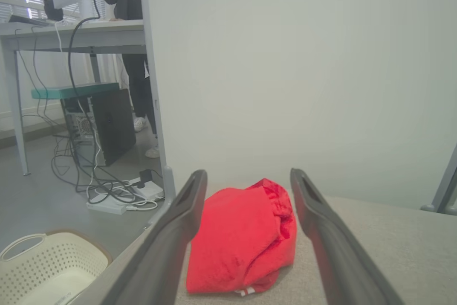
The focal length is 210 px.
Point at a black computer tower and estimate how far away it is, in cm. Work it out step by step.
Position in the image: (106, 106)
Endpoints: (93, 93), (107, 165)
Span in pixels = √((107 − 93)² + (165 − 93)²) = 73 px
Actual span ≈ 47.4 cm
Depth = focal length × actual span ÷ span in pixels = 210 × 47.4 ÷ 73 = 136.4 cm
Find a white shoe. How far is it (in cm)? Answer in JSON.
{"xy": [151, 154], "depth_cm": 156.2}
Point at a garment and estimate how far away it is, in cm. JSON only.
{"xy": [242, 243], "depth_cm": 24.6}
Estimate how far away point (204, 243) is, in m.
0.264
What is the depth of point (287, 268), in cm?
27.1
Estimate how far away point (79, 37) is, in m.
0.741
